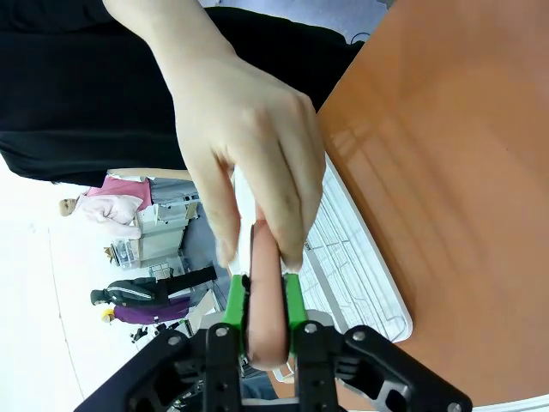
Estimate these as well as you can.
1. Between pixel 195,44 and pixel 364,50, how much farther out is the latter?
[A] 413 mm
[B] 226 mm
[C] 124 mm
B
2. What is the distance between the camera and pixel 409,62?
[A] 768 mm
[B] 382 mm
B
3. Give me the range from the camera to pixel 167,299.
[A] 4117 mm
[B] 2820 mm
A
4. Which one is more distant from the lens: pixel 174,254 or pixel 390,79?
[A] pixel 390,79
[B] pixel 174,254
B
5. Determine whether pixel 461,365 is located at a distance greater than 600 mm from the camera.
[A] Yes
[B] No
B
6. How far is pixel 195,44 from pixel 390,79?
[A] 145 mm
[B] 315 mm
B
